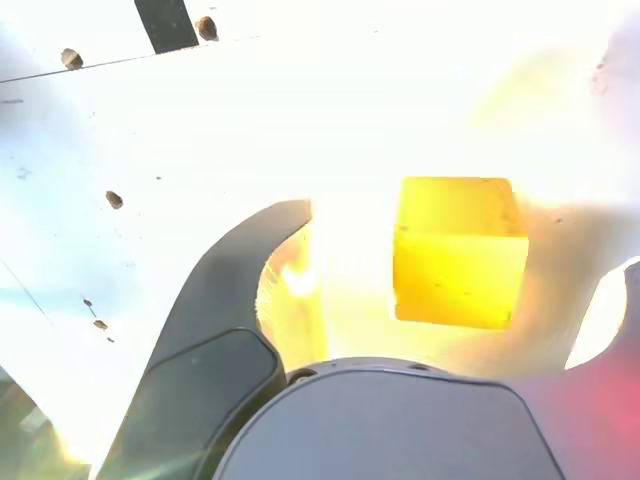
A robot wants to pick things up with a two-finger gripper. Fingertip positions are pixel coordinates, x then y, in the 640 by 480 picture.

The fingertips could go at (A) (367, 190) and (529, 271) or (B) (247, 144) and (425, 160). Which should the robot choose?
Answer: A

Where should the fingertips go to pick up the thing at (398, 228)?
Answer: [[368, 230], [541, 238]]

